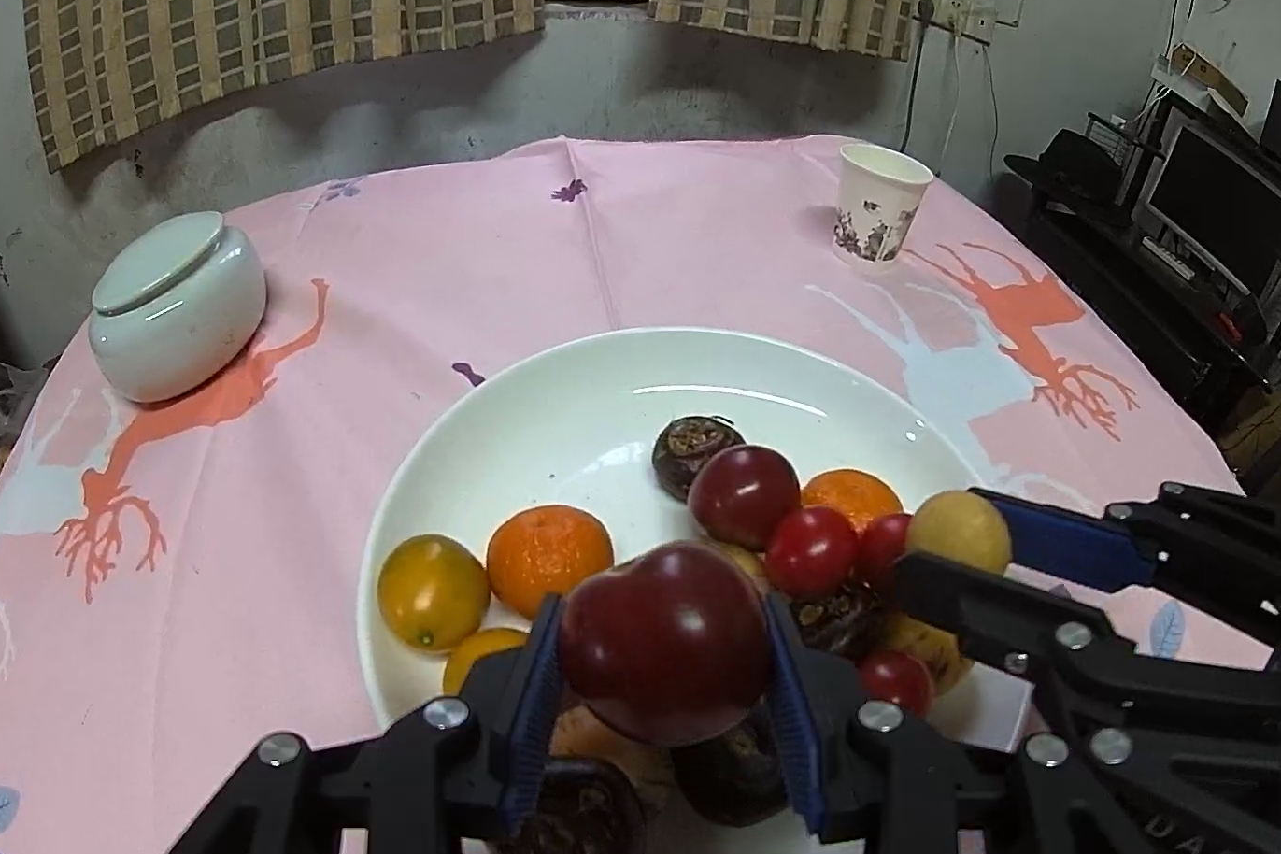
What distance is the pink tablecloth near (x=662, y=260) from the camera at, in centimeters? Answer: ~37.4 centimeters
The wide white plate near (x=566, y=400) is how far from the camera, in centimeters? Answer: ~25.9 centimeters
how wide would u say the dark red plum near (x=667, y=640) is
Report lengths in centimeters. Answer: ~3.8 centimeters
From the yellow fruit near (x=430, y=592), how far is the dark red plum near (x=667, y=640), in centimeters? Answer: ~10.0 centimeters
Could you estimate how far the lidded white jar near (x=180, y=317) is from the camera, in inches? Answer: ~9.5 inches
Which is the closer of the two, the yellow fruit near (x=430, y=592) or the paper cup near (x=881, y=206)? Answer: the yellow fruit
